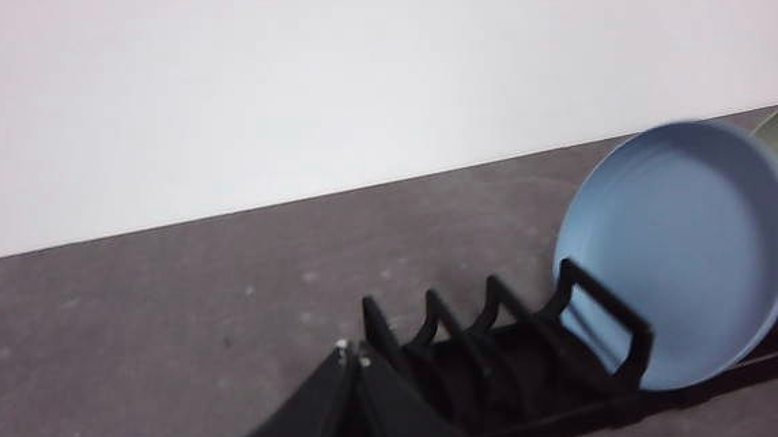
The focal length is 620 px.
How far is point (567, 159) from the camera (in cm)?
85.0
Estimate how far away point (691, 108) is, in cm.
91.5
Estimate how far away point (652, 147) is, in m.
0.488
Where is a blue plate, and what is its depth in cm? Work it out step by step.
Location: (669, 251)
Edge pixels: (665, 125), (665, 391)
Size in the image = 391 - 125 = 266 px
Physical size: about 19.8 cm
Distance from the camera = focal length * physical size / size in the image = 620 * 19.8 / 266 = 46.2 cm
